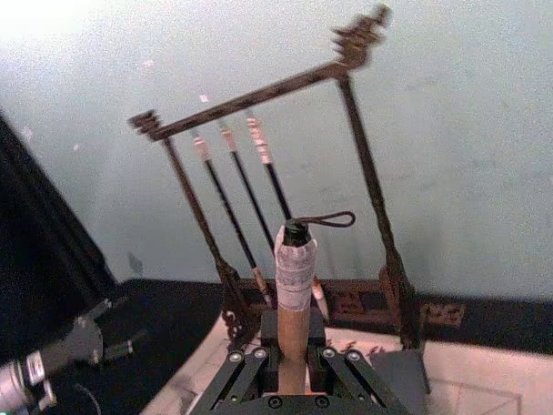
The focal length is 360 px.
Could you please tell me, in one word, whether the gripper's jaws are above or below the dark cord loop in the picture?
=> Below
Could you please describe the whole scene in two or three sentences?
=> A black gripper is holding an upright wooden rod with a white-wrapped end and a dark cord loop at its tip. Behind it, a dark, carved wooden rack with slender brush-like rods hanging from it stands in front of a pale blue-green wall. Part of another device, in black and white, is visible at the lower left.
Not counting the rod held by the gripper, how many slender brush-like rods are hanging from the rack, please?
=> Three rods
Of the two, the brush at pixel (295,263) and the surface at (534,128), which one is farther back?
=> surface at (534,128)
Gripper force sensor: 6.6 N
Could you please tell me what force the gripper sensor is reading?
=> 6.6 N
